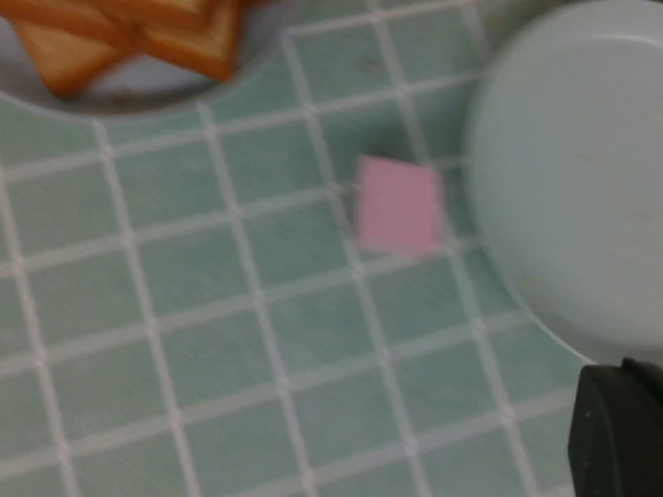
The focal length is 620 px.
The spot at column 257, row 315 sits 30.1 centimeters from the camera.
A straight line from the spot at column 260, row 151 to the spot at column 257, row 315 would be 8.3 centimeters long.
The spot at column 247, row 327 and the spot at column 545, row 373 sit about 14.8 centimeters from each other.
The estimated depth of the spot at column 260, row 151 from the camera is 32.0 centimeters.
